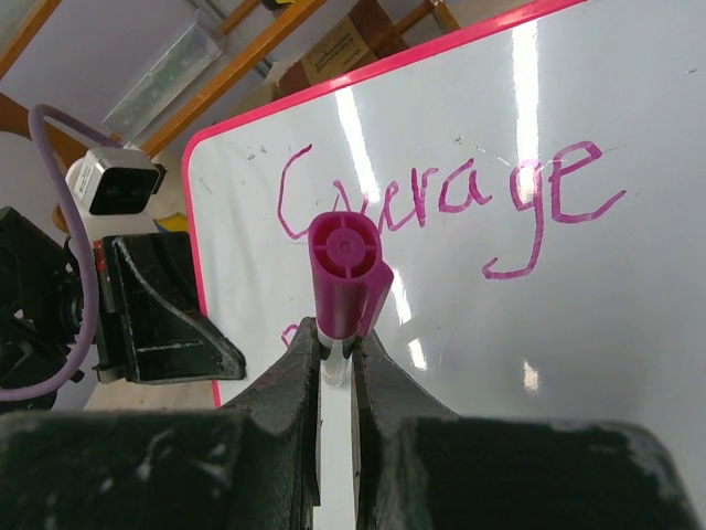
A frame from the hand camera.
The depth of pixel (588, 39) is 13.7 centimetres.
The depth of pixel (341, 67) is 45.8 centimetres.
The depth of pixel (637, 297) is 13.7 centimetres.
The depth of pixel (694, 147) is 12.5 centimetres.
The depth of pixel (303, 173) is 21.6 centimetres.
The depth of pixel (353, 245) is 7.2 centimetres.
The distance separating pixel (353, 245) and pixel (303, 173) is roughly 15.3 centimetres.
The distance between the lens and pixel (349, 288) is 7.5 centimetres.
